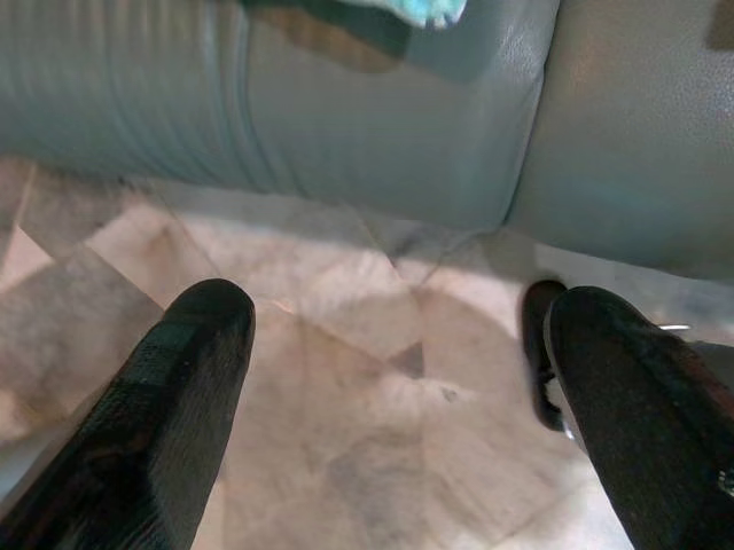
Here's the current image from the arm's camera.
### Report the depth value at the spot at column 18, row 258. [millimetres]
Approximately 846 mm.

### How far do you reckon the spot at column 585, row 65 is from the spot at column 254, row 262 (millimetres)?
Just about 591 mm.

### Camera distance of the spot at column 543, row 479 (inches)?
Estimated at 25.2 in.

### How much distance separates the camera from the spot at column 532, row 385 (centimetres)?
63.7 cm, roughly.

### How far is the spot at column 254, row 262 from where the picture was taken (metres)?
It's about 0.730 m away.

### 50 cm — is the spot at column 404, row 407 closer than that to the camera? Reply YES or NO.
NO

